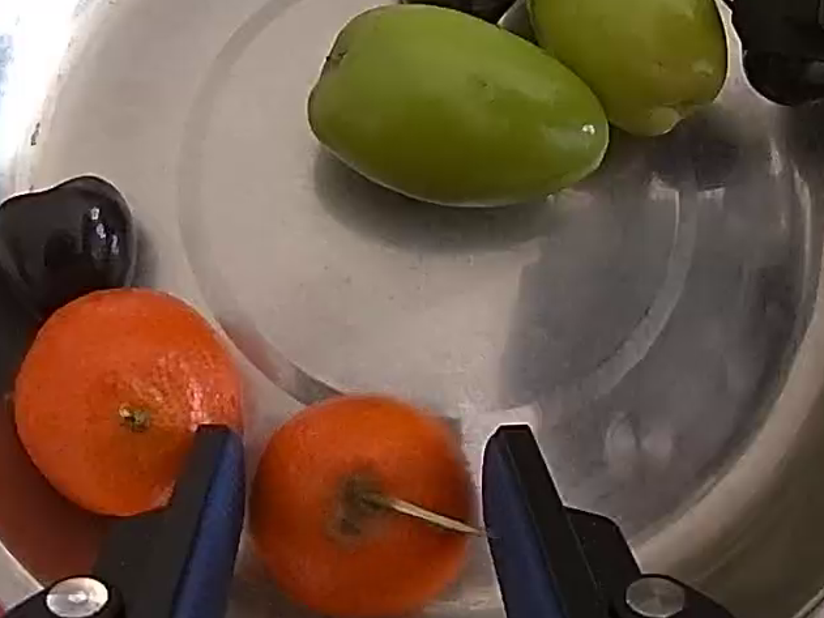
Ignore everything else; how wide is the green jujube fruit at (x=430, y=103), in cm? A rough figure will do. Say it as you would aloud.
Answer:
four centimetres
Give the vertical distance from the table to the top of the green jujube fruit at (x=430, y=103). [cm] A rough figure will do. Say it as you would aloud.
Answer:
three centimetres
